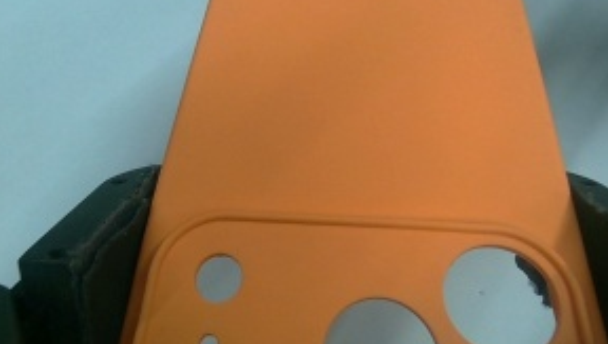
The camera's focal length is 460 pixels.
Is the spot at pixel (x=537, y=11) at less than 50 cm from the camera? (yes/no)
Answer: Yes
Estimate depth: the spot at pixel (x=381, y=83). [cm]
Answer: 8.4 cm
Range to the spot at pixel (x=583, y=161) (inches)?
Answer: 7.8 in
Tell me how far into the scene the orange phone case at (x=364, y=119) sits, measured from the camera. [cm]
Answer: 8.0 cm
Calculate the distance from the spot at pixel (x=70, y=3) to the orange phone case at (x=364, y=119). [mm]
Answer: 201 mm
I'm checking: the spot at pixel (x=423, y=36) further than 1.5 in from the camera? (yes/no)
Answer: Yes
